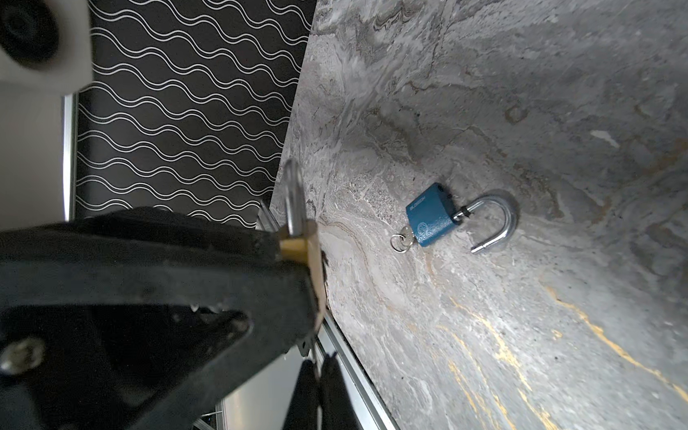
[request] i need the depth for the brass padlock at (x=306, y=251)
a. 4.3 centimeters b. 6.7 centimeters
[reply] b.
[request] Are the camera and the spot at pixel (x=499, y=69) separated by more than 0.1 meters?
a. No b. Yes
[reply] b.
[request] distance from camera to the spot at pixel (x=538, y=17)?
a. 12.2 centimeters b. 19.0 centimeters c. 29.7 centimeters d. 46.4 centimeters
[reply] b.
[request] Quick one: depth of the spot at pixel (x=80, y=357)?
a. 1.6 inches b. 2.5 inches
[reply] b.
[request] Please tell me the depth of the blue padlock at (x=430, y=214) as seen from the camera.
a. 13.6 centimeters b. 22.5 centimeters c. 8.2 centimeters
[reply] b.
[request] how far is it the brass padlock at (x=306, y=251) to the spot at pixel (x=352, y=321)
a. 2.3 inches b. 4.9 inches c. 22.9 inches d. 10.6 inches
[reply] d.
